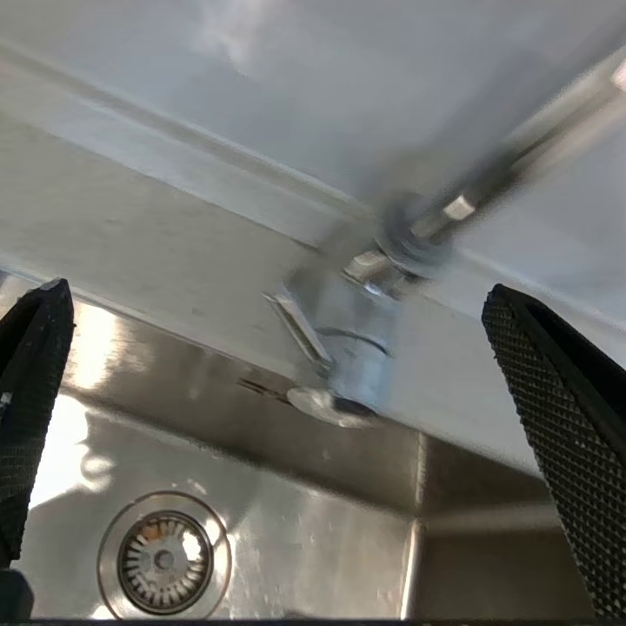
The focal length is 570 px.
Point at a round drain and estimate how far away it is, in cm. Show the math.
Pixel: (166, 549)
Opposite edges: (99, 555), (229, 555)
Size in the image = 229 - 99 = 130 px
Actual size ~ 11.5 cm
Distance = focal length * actual size / size in the image = 570 * 11.5 / 130 = 50.4 cm
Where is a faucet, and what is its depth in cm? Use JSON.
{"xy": [336, 301], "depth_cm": 28.2}
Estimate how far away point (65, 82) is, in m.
0.324
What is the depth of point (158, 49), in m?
0.300
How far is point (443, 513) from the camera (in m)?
0.515
